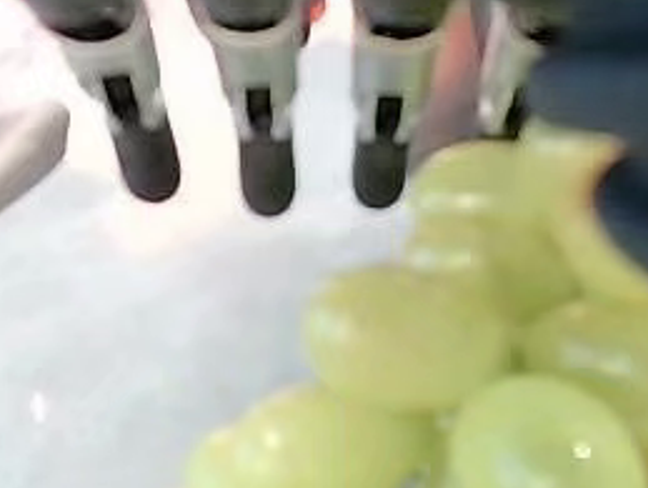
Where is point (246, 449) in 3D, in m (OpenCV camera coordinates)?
(-0.012, 0.031, 0.114)

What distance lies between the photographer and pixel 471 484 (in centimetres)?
10.9

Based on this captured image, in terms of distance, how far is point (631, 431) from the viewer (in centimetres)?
11.1

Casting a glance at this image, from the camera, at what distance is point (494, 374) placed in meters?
0.119

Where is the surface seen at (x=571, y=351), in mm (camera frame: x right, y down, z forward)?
(39, 17, 120)

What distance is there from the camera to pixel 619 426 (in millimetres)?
109

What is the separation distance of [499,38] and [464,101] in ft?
0.441

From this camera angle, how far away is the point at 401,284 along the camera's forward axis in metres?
0.121

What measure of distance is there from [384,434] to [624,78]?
71 mm

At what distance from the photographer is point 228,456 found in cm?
11.6

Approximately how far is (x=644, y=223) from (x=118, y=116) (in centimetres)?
8.6

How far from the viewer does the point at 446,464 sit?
117mm

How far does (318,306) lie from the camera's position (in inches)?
4.68

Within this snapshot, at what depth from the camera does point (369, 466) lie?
0.374ft

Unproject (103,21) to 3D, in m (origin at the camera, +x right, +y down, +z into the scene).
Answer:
(-0.028, -0.028, 0.105)
